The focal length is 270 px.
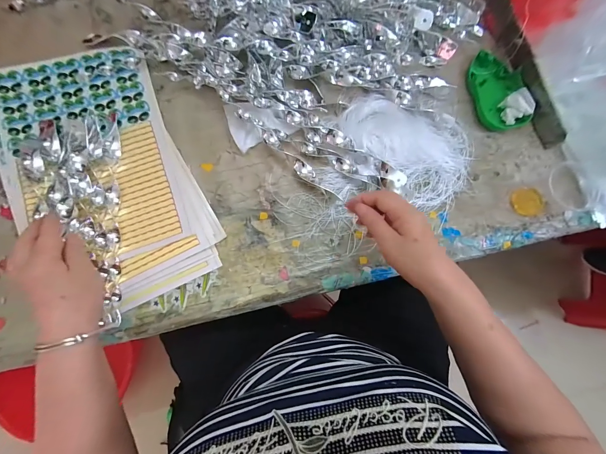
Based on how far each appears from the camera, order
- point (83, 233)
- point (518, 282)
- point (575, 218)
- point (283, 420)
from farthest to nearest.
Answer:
point (518, 282) > point (575, 218) > point (83, 233) > point (283, 420)

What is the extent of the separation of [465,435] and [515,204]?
0.364 meters

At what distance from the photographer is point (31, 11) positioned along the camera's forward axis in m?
0.445

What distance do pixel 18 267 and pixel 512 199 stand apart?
0.640 metres

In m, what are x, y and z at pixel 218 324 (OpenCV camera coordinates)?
(-0.157, 0.181, 0.501)

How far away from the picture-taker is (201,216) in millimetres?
385

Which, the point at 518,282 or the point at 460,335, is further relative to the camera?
the point at 518,282

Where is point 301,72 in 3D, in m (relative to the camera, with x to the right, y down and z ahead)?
(-0.003, -0.238, 0.415)

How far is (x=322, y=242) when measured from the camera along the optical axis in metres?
0.397

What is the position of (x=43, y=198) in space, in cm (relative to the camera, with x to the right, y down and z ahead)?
(-35.9, -3.9, 37.3)

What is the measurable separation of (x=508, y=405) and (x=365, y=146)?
0.351m

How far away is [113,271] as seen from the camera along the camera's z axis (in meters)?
0.362

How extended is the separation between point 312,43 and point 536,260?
1314 millimetres

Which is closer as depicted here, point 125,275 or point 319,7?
point 125,275

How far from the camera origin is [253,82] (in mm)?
395

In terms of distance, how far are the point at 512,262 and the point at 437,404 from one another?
1.360 meters

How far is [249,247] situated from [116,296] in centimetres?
18.3

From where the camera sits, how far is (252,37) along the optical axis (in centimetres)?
41.3

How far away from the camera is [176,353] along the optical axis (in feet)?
1.473

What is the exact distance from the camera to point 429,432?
0.199m

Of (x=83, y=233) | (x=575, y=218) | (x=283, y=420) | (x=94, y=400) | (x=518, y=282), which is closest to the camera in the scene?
(x=283, y=420)

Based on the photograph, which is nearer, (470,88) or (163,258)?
(163,258)

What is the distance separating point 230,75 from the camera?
0.403 metres
